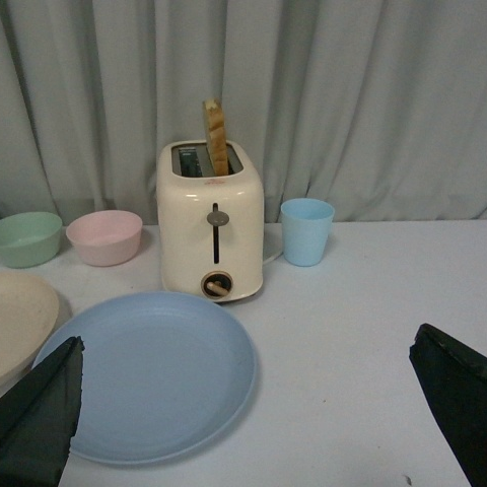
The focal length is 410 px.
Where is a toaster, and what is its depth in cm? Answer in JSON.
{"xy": [210, 213], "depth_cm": 44.4}
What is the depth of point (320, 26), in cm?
52.4
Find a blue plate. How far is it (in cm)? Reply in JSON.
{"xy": [169, 360], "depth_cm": 43.8}
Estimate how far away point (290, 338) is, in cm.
47.2
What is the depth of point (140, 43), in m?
0.546
